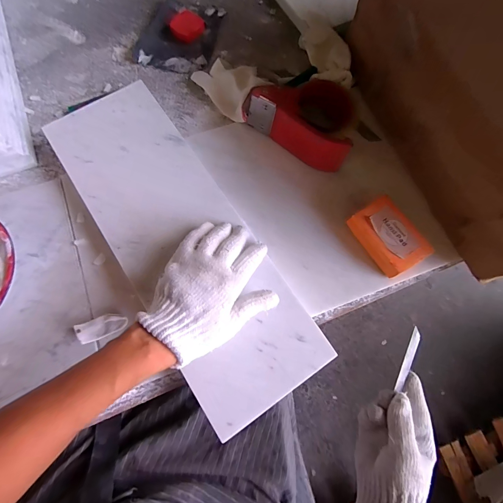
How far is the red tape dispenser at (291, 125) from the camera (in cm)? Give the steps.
Endpoints: (242, 112), (355, 112)
Physical size ≈ 16.2 cm
Apparent size = 355 - 242 = 113 px
Focal length ≈ 280 px
Distance from the camera = focal length · physical size / apparent size = 280 · 16.2 / 113 = 40.1 cm
